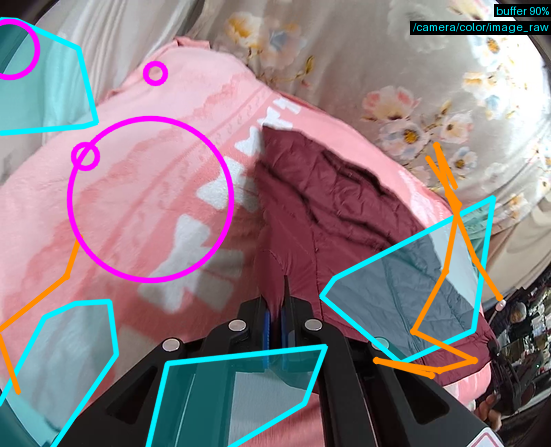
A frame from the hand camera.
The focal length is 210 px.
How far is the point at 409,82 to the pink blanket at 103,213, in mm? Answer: I'd say 844 mm.
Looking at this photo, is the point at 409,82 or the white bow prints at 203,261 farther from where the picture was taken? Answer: Probably the point at 409,82.
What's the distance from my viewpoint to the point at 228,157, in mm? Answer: Around 342 mm.
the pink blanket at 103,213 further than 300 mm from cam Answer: Nope.
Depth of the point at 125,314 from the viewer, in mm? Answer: 149 mm, roughly.
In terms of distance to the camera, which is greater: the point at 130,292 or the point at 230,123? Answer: The point at 230,123 is the more distant one.
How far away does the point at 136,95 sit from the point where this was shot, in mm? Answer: 321 mm.
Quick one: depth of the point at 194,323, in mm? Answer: 178 mm from the camera.
